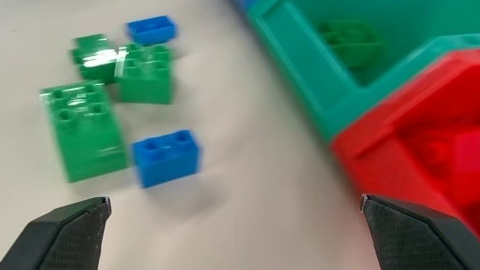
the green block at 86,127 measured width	3.1 centimetres
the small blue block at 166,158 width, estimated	3.3 centimetres
